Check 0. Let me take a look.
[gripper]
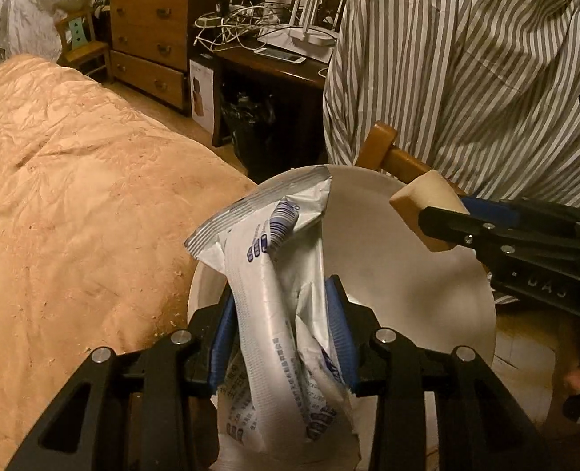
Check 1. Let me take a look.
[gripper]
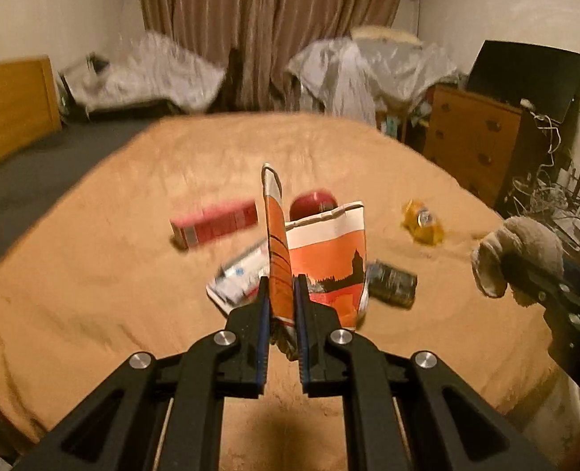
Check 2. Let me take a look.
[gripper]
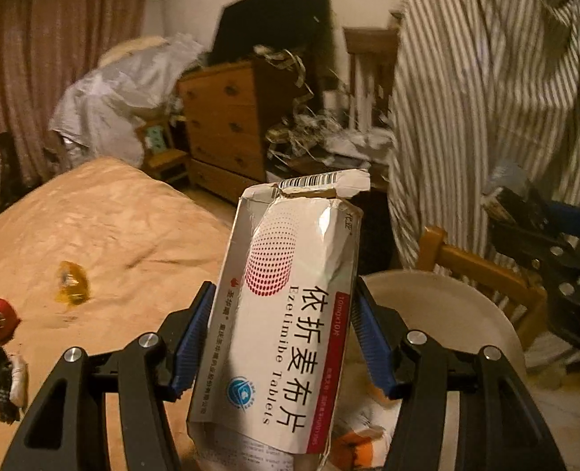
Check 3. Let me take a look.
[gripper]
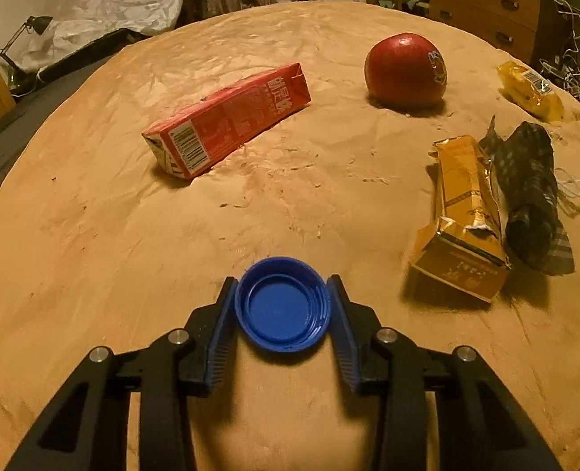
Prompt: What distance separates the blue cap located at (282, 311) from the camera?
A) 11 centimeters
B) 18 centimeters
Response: A

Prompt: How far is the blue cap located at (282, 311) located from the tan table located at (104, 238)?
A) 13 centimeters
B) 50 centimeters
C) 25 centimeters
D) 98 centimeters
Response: A

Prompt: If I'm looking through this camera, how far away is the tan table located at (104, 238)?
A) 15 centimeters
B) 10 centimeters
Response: A

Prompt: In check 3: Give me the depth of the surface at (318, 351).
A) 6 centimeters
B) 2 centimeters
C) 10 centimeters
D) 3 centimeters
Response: C

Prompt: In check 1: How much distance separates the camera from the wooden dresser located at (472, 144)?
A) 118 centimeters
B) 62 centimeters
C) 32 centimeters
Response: A

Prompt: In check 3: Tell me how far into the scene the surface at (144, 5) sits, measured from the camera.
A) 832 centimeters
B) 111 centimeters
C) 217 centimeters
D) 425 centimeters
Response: B

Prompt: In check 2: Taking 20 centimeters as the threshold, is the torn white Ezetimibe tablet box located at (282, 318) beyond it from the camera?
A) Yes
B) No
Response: B

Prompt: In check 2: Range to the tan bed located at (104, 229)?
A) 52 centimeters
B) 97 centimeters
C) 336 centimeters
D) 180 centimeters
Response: A

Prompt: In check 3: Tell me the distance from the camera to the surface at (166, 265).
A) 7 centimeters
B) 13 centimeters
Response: B

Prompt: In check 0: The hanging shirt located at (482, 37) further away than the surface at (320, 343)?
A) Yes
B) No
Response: A

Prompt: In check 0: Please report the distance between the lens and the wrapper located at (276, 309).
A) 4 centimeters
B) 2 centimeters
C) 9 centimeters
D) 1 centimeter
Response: C

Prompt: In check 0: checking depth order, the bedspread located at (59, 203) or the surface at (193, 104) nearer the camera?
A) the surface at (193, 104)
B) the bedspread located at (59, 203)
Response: B

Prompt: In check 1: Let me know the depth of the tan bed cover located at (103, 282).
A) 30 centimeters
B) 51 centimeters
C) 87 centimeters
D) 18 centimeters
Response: A

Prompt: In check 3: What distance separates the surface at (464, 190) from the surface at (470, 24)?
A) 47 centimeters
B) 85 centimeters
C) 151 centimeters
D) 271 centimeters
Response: C

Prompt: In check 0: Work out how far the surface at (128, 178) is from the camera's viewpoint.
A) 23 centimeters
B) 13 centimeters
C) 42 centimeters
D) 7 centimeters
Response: A

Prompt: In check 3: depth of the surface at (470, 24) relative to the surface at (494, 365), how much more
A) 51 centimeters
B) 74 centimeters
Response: B

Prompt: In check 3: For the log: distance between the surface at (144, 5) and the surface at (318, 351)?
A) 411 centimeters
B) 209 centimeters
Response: B

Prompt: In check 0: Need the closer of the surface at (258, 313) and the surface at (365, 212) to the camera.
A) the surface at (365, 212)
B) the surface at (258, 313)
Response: B

